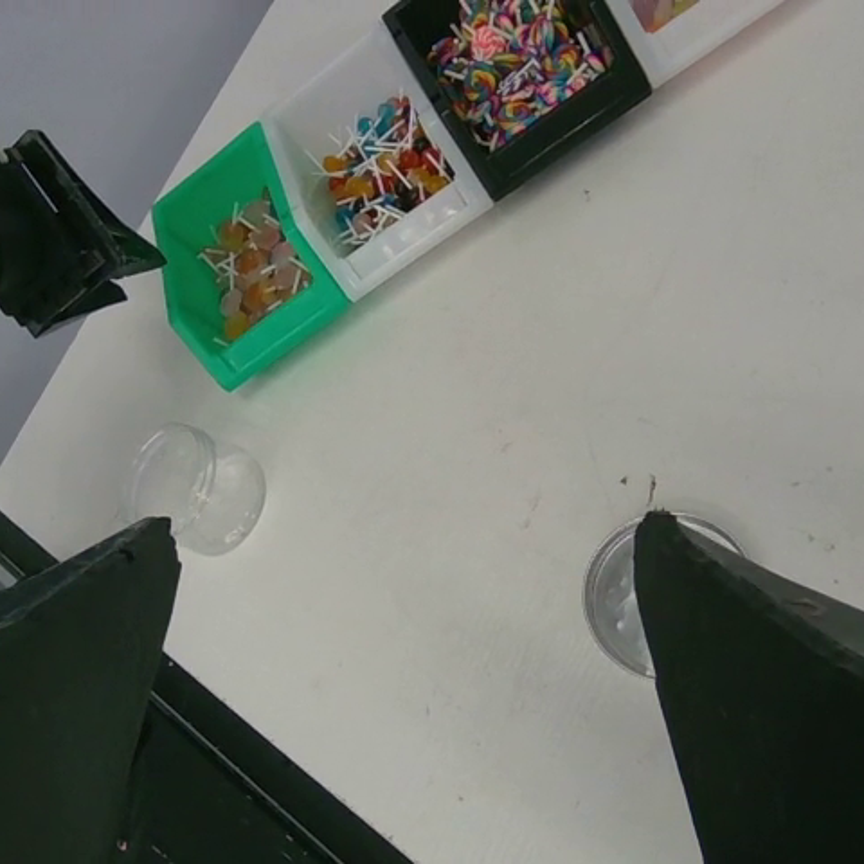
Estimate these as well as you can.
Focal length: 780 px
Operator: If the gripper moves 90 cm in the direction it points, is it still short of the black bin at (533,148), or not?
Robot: no
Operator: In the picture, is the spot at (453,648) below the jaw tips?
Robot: yes
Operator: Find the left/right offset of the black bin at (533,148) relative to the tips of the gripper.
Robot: right: 8.2 cm
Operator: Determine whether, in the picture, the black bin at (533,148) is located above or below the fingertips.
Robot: above
